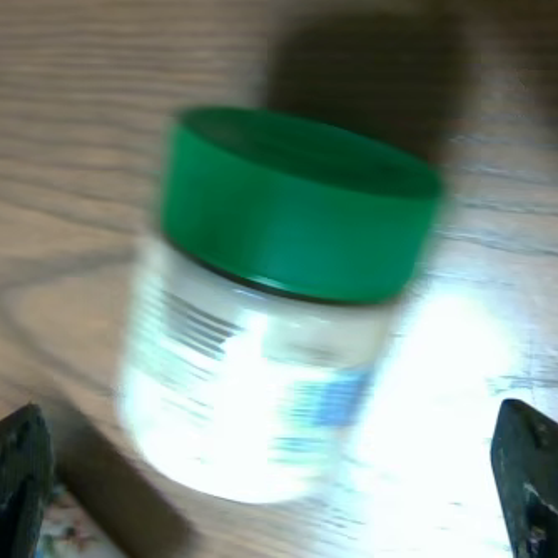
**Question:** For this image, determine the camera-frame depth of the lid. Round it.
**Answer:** roughly 10 centimetres

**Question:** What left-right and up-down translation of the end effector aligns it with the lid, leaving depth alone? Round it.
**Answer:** right: 1 centimetre / up: 4 centimetres

